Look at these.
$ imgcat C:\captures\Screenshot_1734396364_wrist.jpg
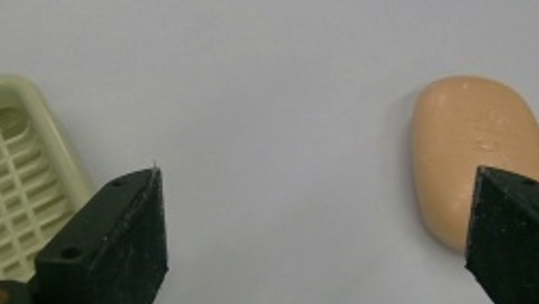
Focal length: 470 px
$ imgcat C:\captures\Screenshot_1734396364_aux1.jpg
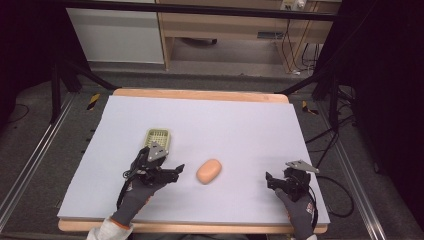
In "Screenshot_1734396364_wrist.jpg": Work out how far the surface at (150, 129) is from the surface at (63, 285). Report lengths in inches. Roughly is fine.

7 inches.

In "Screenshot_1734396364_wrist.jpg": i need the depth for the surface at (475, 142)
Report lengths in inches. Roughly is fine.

8 inches.

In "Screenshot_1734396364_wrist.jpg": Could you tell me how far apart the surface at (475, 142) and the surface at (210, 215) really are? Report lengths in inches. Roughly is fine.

5 inches.

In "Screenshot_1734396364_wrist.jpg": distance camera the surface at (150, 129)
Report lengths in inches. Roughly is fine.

9 inches.

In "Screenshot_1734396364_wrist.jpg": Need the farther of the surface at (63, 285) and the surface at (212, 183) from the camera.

The surface at (212, 183).

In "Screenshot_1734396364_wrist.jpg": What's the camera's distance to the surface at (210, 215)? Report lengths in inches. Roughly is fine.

8 inches.

